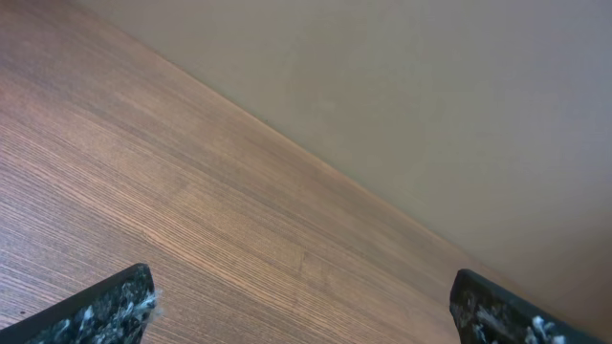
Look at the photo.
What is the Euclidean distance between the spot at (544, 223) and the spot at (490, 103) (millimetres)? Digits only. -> 321
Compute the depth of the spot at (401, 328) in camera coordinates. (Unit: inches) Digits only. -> 15.1
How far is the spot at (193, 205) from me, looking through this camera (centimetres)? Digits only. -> 33.9
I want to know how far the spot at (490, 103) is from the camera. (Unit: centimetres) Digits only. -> 57.2
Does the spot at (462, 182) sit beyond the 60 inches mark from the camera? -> No
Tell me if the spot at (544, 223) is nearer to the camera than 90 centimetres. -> Yes
